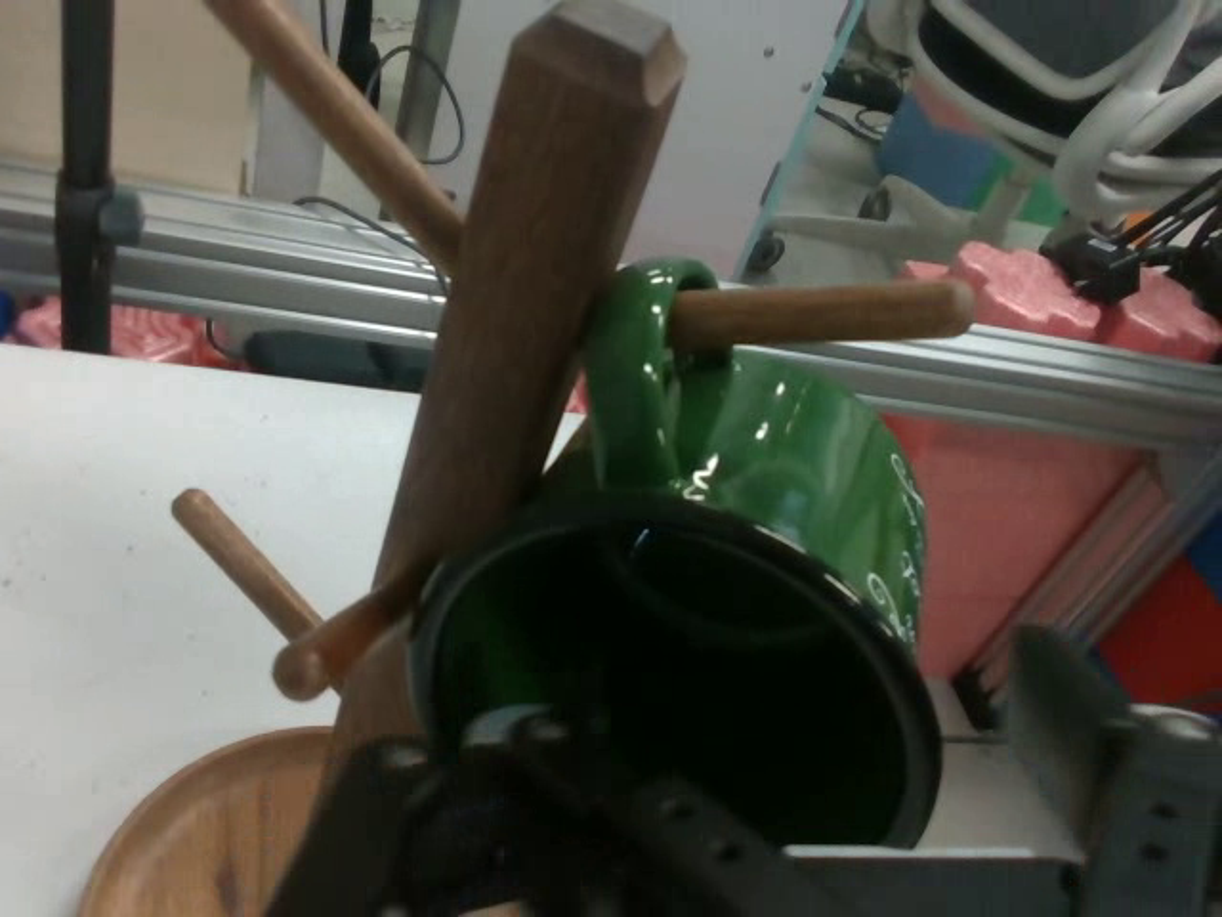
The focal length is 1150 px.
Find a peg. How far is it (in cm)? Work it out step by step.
Position in the image: (821, 312)
Endpoints: (668, 321), (973, 306)
Size in the image = sqrt((973 - 668)^2 + (321 - 306)^2) = 305 px
Real size ≈ 5.0 cm
Depth = focal length * real size / size in the image = 1150 * 5.0 / 305 = 18.9 cm
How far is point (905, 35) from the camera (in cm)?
186.4
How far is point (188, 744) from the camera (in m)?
0.430
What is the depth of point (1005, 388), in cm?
96.1
